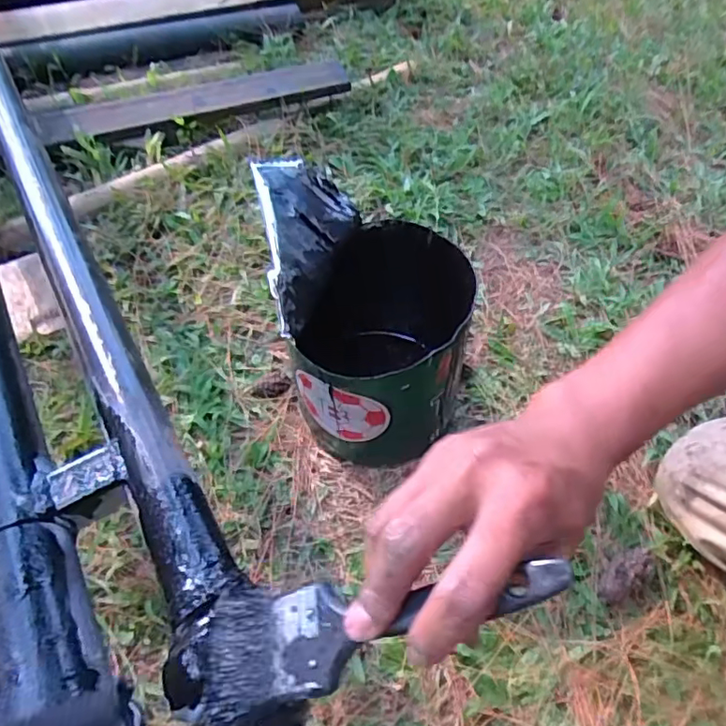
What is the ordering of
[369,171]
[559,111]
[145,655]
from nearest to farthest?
[145,655] → [369,171] → [559,111]

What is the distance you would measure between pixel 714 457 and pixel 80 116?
1.12 m

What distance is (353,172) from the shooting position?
1.04 meters

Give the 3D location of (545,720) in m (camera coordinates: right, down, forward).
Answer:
(0.156, 0.306, 0.490)

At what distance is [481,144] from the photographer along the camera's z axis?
105.5cm

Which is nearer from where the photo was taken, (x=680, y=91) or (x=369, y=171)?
(x=369, y=171)

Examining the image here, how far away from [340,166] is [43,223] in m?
0.57

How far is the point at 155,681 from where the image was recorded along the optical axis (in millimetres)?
522

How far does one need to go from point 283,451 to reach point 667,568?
420 millimetres

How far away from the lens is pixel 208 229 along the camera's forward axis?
90.8cm

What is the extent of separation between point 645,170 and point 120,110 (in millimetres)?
964

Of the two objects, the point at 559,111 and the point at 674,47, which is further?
the point at 674,47

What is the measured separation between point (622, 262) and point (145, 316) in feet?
2.29

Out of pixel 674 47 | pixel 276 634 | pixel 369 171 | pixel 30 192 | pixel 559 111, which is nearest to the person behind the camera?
pixel 276 634

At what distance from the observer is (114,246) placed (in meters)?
0.87

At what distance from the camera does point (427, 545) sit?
0.24 metres

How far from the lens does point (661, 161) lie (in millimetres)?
1076

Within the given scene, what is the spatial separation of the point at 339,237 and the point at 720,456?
42.2 centimetres

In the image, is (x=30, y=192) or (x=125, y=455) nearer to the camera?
(x=125, y=455)

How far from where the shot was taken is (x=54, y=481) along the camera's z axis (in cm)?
40.3

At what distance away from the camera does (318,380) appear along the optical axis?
530mm

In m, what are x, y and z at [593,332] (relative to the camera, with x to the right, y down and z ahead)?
(0.312, -0.042, 0.769)

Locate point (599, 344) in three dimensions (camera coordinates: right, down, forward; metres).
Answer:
(0.315, -0.025, 0.759)
